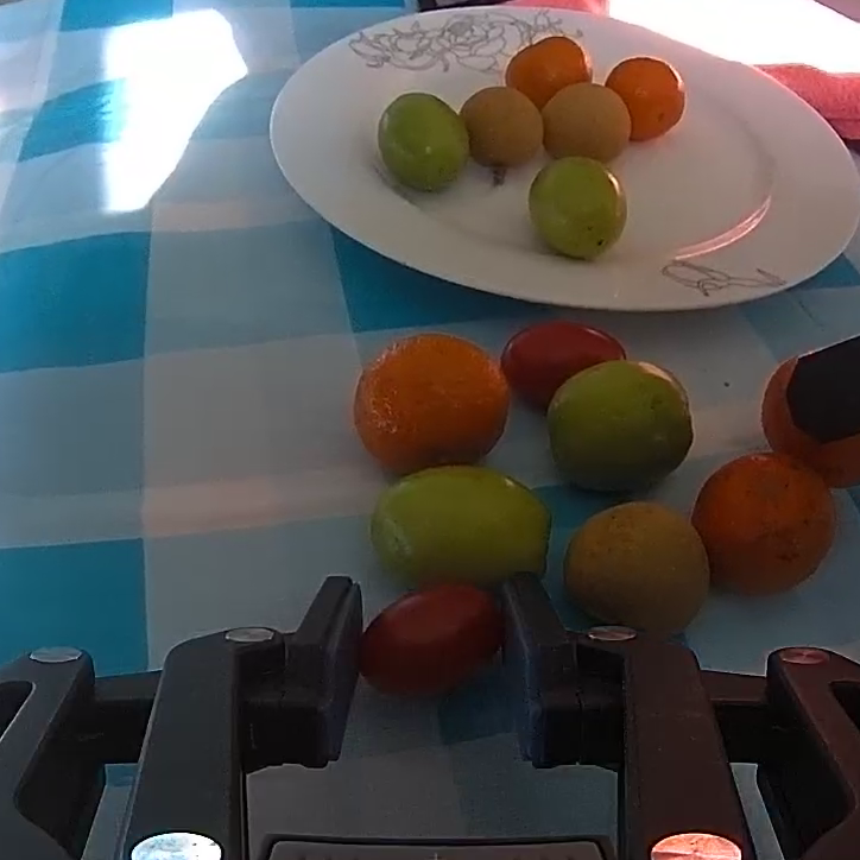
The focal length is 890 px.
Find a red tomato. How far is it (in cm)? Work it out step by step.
Pixel: (431, 637)
Opposite edges: (419, 590), (442, 692)
Apparent span = √((442 - 419)² + (692 - 590)²) = 105 px
Real span ≈ 1.8 cm
Distance from the camera = focal length × real span / apparent span = 890 × 1.8 / 105 = 15.3 cm
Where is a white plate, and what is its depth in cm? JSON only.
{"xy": [783, 158], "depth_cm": 29.6}
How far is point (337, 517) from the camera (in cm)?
19.7
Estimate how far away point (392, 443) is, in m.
0.191
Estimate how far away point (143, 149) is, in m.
0.298
